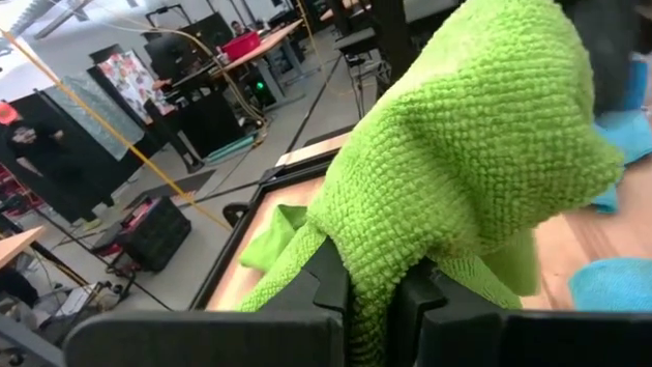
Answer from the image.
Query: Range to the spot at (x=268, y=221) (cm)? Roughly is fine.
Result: Approx. 71 cm
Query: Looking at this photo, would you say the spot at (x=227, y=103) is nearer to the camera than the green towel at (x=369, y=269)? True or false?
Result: False
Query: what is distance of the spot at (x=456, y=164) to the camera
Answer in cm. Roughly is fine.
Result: Approx. 8 cm
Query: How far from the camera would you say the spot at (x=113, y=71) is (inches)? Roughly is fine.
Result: Approx. 165 in
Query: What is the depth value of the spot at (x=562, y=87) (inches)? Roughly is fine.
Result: Approx. 3 in
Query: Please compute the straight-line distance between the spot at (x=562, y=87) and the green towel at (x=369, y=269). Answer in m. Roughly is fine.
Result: Approx. 0.06 m
